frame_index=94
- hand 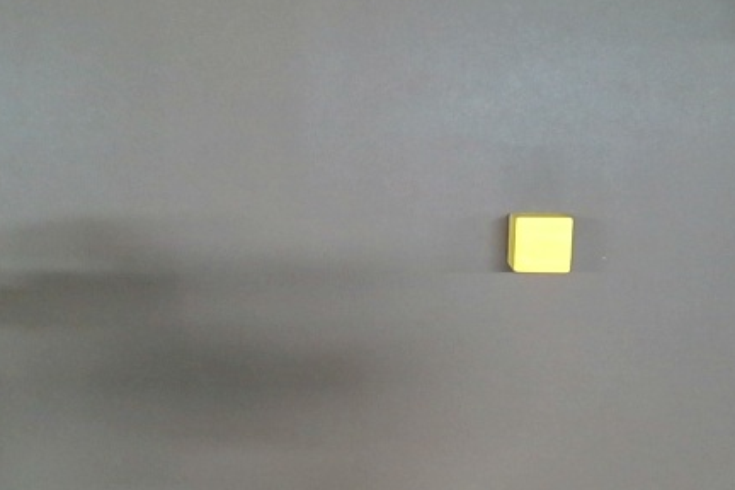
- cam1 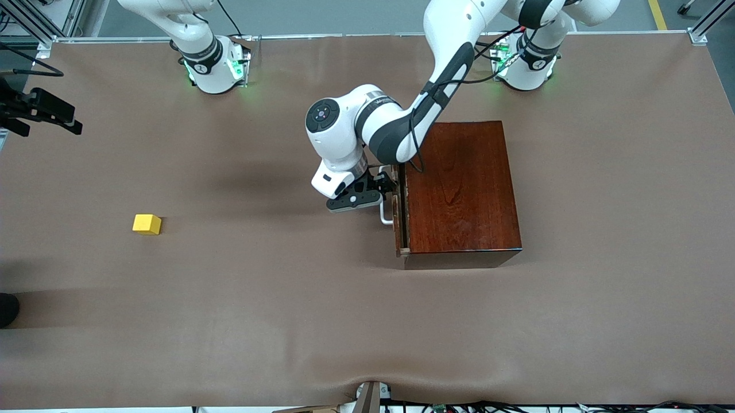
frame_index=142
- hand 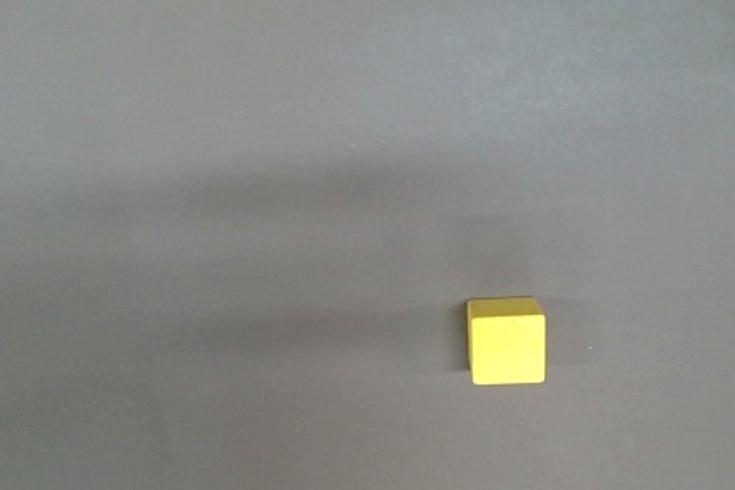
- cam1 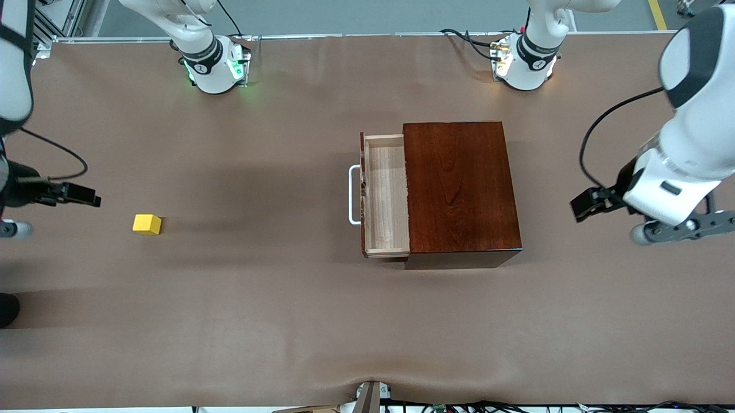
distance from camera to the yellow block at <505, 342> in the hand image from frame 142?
It's about 449 mm away.
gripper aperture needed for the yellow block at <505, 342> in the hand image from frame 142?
It's about 54 mm across.
